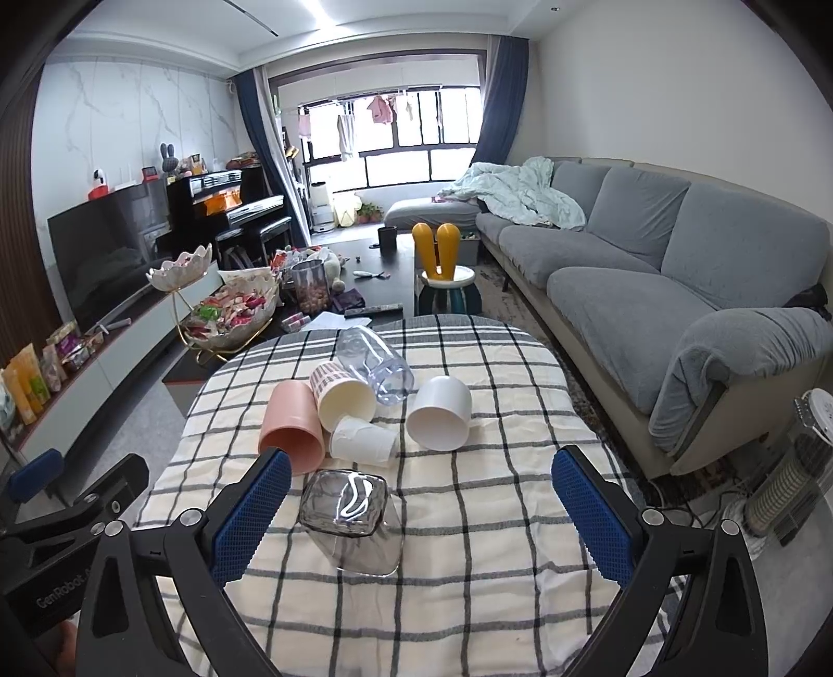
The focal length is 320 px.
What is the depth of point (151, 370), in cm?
146.7
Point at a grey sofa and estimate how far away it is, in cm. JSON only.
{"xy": [677, 280], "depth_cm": 97.4}
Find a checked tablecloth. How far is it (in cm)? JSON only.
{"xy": [468, 521], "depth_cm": 27.4}
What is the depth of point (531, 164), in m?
2.302
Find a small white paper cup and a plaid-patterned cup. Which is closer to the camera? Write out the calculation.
Small white paper cup: pixel (361, 440), depth ≈ 31.9 cm
Plaid-patterned cup: pixel (343, 395), depth ≈ 35.9 cm
Depths: 31.9 < 35.9
Closer to the camera: small white paper cup
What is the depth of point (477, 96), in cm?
334.9
